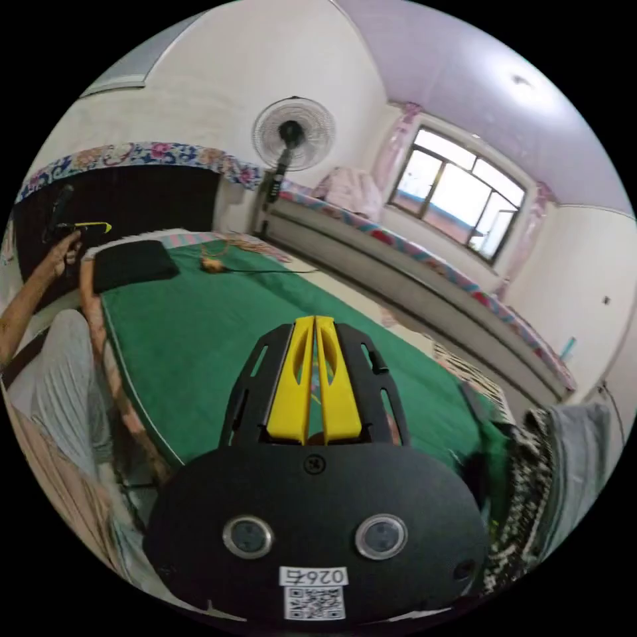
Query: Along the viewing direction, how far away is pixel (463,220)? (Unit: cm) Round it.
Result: 227 cm
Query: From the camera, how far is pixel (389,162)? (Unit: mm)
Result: 2168 mm
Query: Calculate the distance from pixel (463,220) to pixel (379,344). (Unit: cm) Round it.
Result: 324 cm
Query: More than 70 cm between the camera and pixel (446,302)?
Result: yes
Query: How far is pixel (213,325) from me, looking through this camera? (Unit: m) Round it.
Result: 0.47 m
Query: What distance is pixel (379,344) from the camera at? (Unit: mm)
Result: 661 mm
